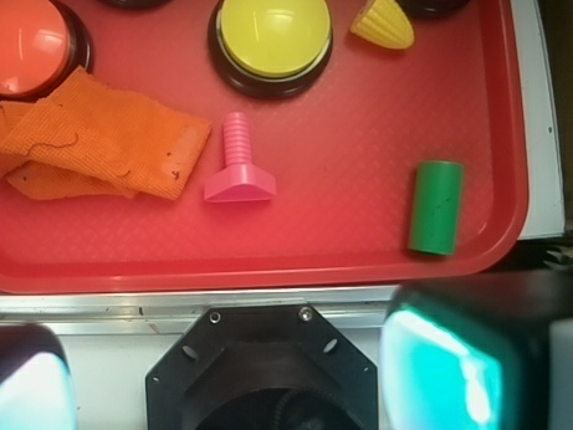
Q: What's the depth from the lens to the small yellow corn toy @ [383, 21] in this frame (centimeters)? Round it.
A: 30 centimeters
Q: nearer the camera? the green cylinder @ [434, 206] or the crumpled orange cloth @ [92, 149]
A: The crumpled orange cloth
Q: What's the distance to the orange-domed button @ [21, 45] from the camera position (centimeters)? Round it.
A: 25 centimeters
